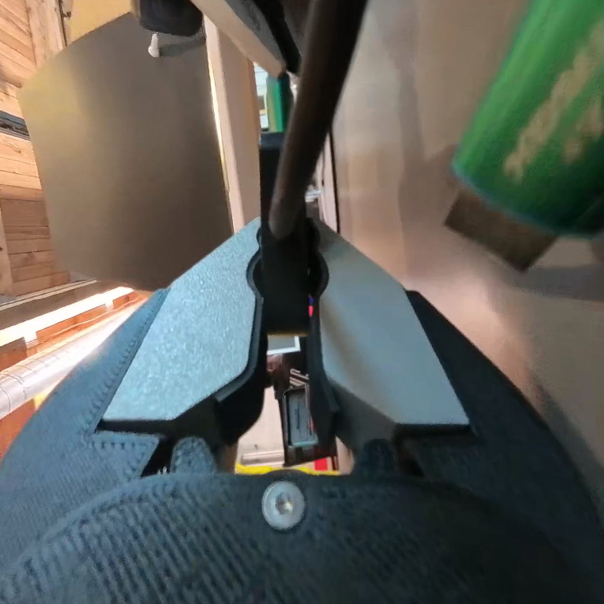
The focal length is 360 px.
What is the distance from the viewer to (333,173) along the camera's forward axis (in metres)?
0.347

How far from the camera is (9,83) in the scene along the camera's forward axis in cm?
318.0

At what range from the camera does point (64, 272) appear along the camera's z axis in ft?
12.934

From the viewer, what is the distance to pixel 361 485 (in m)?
0.057

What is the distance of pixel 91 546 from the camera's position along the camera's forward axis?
0.050 metres

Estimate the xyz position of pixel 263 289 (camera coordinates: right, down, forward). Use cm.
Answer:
(-1.2, -0.5, 11.0)

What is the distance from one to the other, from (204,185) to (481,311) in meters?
0.298

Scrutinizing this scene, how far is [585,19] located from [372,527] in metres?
0.062

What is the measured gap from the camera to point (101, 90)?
364mm

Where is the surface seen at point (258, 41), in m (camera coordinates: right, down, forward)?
(-0.016, -0.094, 0.117)

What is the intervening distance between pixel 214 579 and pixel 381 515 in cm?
2.2

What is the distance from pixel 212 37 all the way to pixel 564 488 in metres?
0.324

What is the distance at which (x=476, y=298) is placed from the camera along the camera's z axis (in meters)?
0.093

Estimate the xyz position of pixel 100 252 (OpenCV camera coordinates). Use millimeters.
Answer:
(-271, -71, 471)

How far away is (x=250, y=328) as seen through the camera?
8.4 cm

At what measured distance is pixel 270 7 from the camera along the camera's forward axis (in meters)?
0.130
